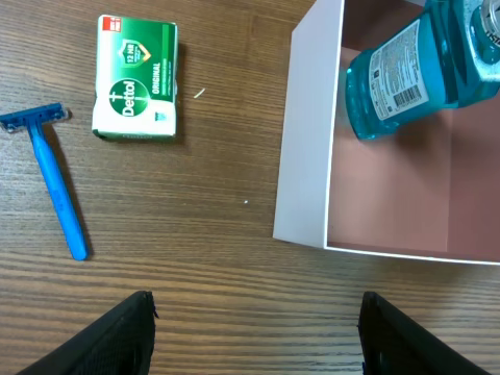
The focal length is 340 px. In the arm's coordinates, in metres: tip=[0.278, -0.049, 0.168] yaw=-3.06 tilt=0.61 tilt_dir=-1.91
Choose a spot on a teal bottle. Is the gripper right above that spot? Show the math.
Teal bottle: at (432, 71)
Spot straight below the gripper: (193, 251)
Offset right in the image ≈ 0.143 m
Offset up in the image ≈ 0.125 m
Image right, in the arm's axes = (cos(yaw), sin(yaw)) = (cos(-3.06), sin(-3.06)) = (-0.997, -0.082)
Image up, in the arm's axes = (-sin(yaw), cos(yaw)) = (0.082, -0.997)
Move = offset right × image right + offset up × image up = 0.143 × (-0.997, -0.082) + 0.125 × (0.082, -0.997) = (-0.132, -0.136) m
New position = tip + move = (0.278, -0.049) + (-0.132, -0.136) = (0.146, -0.185) m
Distance to move = √((-0.132)² + (-0.136)²) = 0.190 m
Lined up (within 0.02 m)? 0.190 ≥ 0.02, so no
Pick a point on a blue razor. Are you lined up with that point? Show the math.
Blue razor: at (30, 119)
Spot straight below the gripper: (193, 251)
Offset right in the image ≈ -0.117 m
Offset up in the image ≈ 0.094 m
Image right, in the arm's axes = (cos(yaw), sin(yaw)) = (cos(-3.06), sin(-3.06)) = (-0.997, -0.082)
Image up, in the arm's axes = (-sin(yaw), cos(yaw)) = (0.082, -0.997)
Move = offset right × image right + offset up × image up = -0.117 × (-0.997, -0.082) + 0.094 × (0.082, -0.997) = (0.124, -0.084) m
New position = tip + move = (0.278, -0.049) + (0.124, -0.084) = (0.402, -0.133) m
Distance to move = √(0.124² + (-0.084)²) = 0.150 m
Lined up (within 0.02 m)? 0.150 ≥ 0.02, so no
